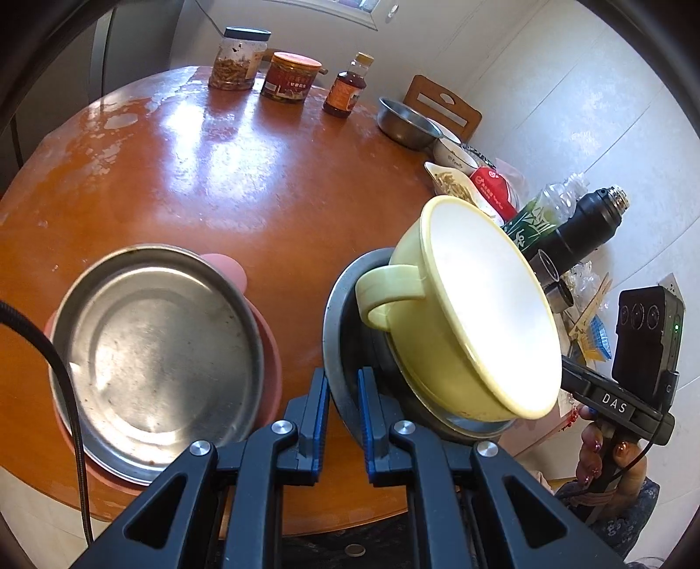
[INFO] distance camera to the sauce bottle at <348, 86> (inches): 15.3
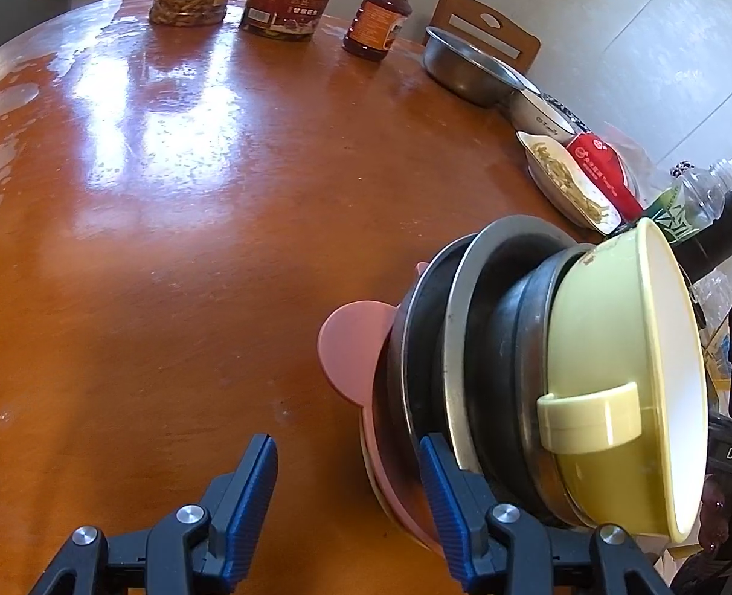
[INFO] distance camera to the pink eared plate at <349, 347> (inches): 5.5
